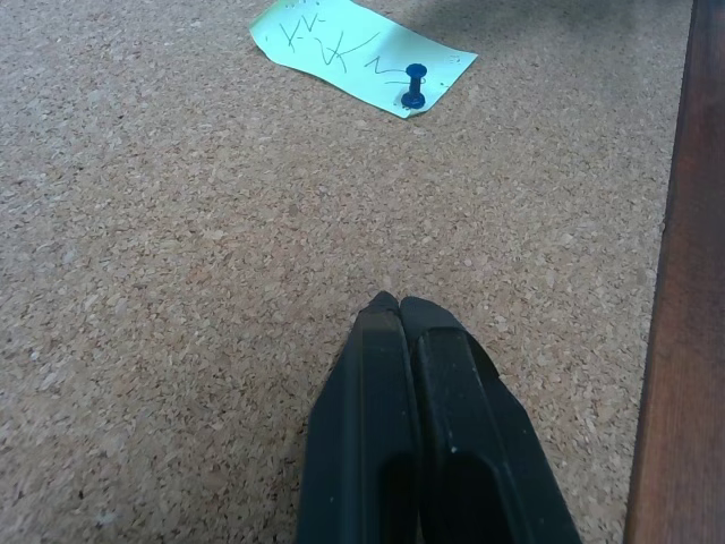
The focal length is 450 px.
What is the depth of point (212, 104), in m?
0.142
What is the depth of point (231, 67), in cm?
15.3
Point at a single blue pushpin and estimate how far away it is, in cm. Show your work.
Pixel: (414, 90)
Edges: (412, 108), (415, 64)
Span in pixels = √((415 − 412)² + (108 − 64)²) = 44 px
True span ≈ 1.3 cm
Depth = focal length × true span ÷ span in pixels = 450 × 1.3 ÷ 44 = 13.3 cm
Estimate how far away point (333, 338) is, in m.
0.101
